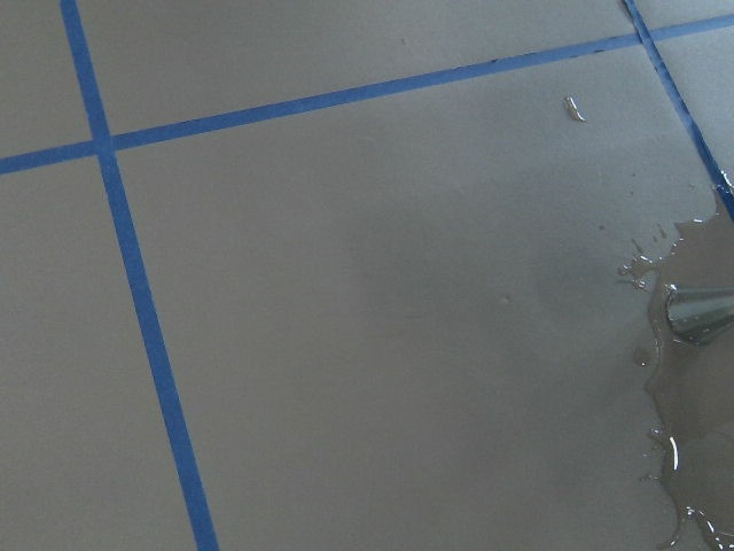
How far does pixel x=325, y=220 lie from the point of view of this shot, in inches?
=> It's 13.3 in away.
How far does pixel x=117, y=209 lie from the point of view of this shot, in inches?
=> It's roughly 12.6 in from the lens.
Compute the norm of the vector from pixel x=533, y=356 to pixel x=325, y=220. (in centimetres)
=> The distance is about 15.5 cm.
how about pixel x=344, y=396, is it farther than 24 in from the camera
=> Nope
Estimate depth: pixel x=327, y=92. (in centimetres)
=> Its depth is about 36.4 cm.
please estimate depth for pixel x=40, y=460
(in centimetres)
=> Its depth is about 27.6 cm.
